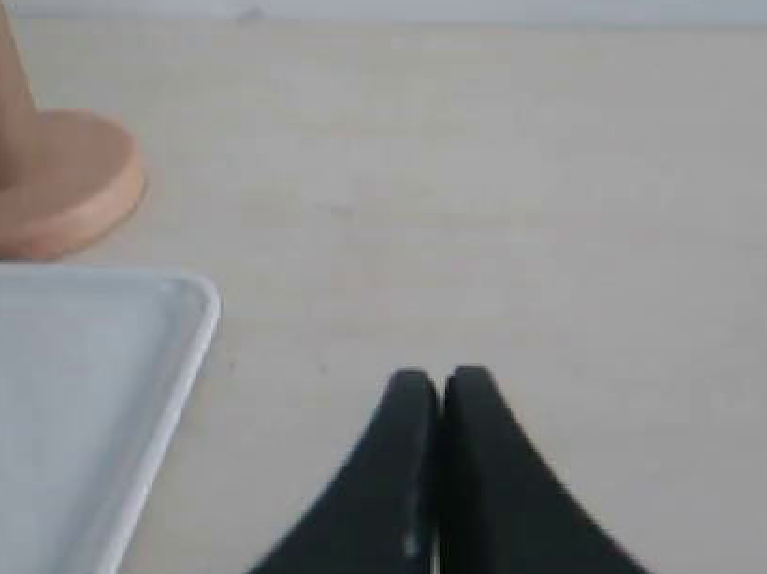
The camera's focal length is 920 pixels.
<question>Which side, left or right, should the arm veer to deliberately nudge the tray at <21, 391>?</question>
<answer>left</answer>
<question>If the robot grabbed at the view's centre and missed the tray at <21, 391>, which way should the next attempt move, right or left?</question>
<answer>left</answer>
